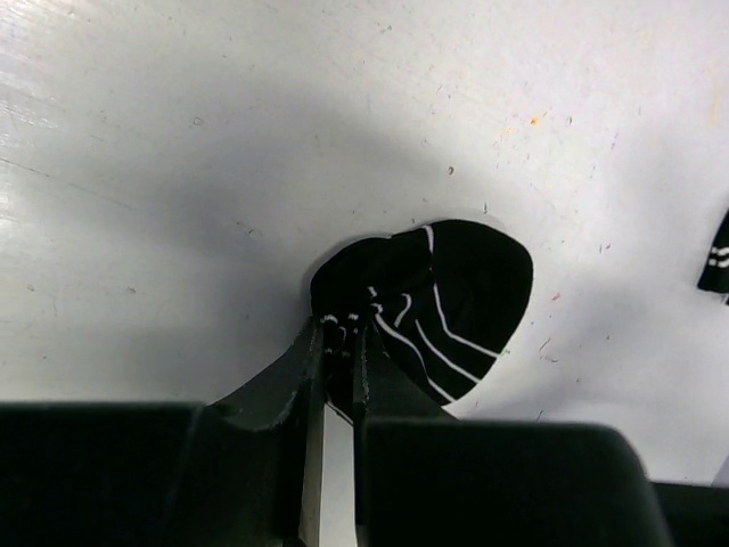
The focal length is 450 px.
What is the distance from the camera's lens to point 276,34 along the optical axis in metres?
0.116

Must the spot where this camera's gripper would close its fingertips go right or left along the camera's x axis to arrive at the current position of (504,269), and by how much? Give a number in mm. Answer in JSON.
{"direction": "right", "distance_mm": 64}

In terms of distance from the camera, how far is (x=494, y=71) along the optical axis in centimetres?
15.6

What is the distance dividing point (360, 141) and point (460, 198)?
1.96 inches

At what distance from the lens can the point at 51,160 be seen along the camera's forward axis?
0.102 meters

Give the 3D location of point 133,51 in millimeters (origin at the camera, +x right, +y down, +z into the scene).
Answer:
(-53, -52, 102)

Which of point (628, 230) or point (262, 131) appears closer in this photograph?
point (262, 131)

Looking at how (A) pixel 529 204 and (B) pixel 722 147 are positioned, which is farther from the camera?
(B) pixel 722 147

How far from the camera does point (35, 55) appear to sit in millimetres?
94

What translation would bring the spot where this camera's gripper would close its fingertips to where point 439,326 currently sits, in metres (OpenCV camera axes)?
(0.036, 0.002, 0.024)

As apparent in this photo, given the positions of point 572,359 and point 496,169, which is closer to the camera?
point 496,169

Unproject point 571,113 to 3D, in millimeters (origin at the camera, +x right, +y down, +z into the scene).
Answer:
(86, -68, 183)

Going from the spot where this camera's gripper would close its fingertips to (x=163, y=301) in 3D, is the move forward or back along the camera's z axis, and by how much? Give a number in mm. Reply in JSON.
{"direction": "back", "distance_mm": 23}

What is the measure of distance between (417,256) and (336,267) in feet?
0.099

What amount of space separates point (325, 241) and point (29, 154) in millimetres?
80

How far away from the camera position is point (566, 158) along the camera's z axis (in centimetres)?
19.2

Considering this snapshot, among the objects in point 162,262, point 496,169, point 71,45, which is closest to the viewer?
point 71,45

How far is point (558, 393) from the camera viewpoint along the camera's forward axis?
0.264 m

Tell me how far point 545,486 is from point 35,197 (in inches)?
4.69

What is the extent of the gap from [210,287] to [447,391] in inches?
4.21

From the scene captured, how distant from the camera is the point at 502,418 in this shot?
24.2cm

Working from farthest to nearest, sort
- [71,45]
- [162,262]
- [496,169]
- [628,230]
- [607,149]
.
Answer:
[628,230], [607,149], [496,169], [162,262], [71,45]

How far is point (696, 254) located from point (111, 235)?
0.336m

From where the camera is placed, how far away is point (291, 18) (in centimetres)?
11.7

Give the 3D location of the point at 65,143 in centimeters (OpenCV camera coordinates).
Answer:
(-6.9, -3.1, 10.2)

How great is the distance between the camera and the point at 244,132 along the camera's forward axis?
0.121 m

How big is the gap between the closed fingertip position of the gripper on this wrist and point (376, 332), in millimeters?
20
